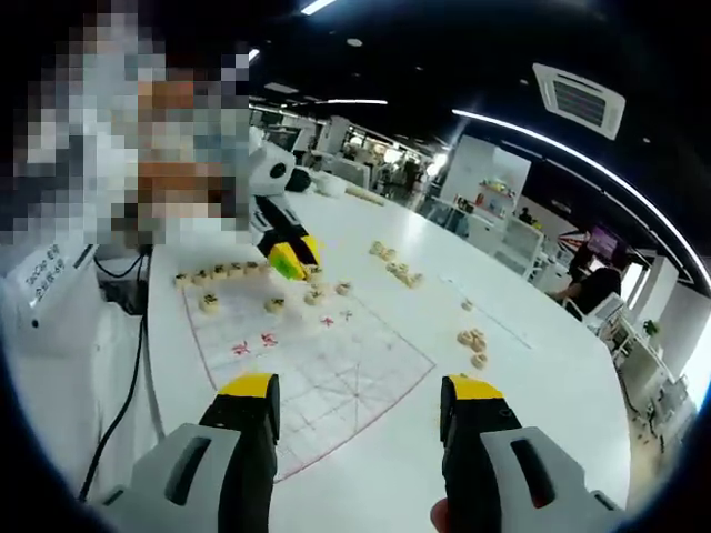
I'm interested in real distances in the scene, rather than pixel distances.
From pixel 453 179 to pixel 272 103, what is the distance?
15.422 ft

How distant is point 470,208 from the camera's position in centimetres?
314.1

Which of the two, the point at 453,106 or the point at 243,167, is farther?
the point at 453,106

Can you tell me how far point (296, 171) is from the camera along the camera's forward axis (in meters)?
0.877

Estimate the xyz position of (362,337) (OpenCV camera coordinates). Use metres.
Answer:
(0.004, 0.091, 0.305)

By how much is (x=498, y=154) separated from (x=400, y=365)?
14.923 ft

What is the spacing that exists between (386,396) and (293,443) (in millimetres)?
113

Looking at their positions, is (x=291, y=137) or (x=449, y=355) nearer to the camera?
(x=449, y=355)

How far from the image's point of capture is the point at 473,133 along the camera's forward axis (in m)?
4.180

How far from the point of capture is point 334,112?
4.675m

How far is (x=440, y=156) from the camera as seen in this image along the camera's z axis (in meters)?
4.720

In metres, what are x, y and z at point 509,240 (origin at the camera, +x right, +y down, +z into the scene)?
(1.464, -0.283, 1.948)

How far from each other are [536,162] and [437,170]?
95.06 inches

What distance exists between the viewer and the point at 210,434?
0.050 metres

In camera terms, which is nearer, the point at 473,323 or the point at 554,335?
the point at 473,323

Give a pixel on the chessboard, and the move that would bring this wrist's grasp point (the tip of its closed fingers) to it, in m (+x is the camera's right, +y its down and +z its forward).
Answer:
(332, 368), offset (-0.041, 0.055, 0.117)

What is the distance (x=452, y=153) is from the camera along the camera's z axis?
461.0 cm

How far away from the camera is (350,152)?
497.6 centimetres
